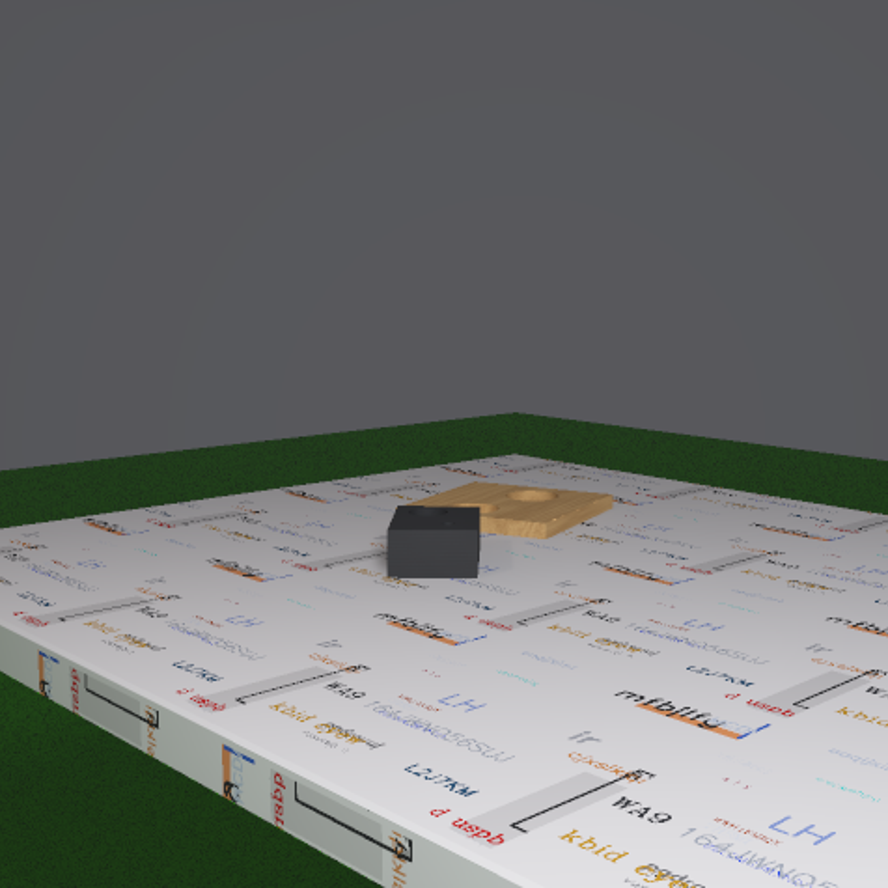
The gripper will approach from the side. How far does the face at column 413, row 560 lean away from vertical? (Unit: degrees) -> Approx. 0°
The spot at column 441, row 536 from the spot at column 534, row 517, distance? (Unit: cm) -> Approx. 14.0 centimeters
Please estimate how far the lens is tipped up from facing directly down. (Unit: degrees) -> Approx. 82°
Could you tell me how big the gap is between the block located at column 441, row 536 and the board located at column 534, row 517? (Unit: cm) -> Approx. 4.8 centimeters
